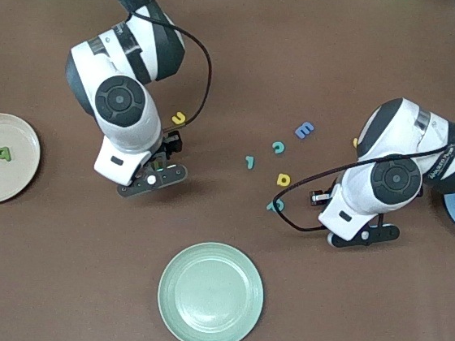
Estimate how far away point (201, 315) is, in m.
1.01
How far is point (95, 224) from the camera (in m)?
1.08
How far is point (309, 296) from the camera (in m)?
1.03
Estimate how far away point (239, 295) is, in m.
1.03
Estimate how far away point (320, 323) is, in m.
1.02
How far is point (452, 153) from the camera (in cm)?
75.9
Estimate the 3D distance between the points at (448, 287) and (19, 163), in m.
0.90
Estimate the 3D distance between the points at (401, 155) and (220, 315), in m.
0.48
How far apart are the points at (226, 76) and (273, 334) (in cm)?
55.8
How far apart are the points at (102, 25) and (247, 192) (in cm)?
52.2
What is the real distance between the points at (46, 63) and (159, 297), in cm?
58.6
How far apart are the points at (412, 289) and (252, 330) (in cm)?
32.4
